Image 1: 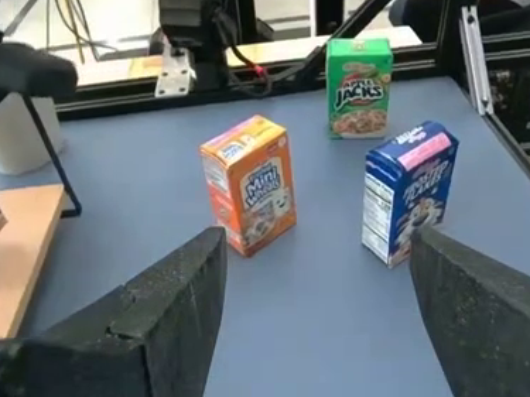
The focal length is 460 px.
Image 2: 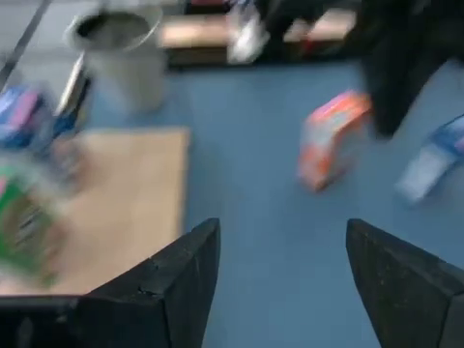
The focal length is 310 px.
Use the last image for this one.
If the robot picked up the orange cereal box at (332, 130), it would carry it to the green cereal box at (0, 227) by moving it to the left in the frame.
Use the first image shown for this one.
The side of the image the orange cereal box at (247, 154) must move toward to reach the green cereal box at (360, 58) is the right.
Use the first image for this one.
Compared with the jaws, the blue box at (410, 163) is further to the right in the image.
